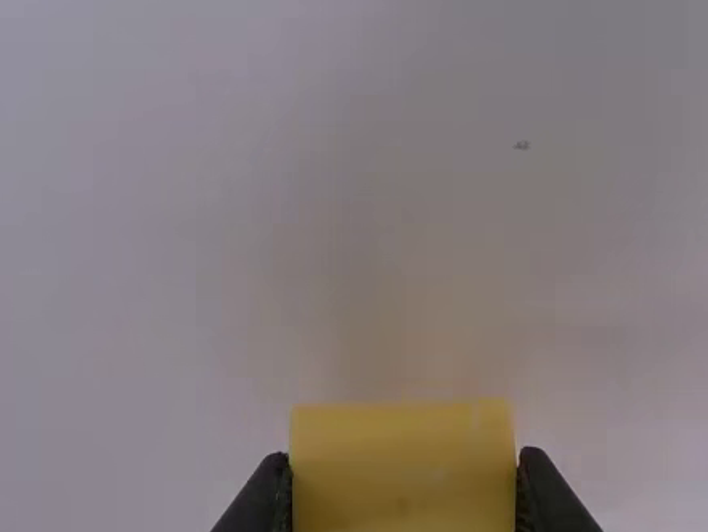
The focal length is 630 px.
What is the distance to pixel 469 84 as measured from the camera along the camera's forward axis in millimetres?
98

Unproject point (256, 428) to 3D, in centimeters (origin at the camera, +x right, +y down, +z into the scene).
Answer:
(-2.1, 3.5, 14.0)

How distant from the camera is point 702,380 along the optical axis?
117 millimetres

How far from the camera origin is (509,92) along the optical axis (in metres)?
0.10

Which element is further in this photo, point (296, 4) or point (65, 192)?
point (65, 192)

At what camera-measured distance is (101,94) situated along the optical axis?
10.8 centimetres

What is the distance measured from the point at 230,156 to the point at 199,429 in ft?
0.21

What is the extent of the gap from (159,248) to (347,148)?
1.64 inches

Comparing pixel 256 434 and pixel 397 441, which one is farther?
pixel 256 434

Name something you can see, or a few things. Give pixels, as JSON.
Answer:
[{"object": "pale yellow block", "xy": [402, 508]}]

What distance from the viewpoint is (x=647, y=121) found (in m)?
0.10

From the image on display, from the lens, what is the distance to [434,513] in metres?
0.07

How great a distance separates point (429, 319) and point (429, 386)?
16 mm

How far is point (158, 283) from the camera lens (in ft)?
0.41

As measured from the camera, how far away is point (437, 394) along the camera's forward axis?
12.8 cm

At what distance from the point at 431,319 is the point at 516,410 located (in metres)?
0.03

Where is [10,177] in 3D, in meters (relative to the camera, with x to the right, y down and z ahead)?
(-0.062, -0.016, 0.119)

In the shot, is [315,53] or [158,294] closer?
[315,53]
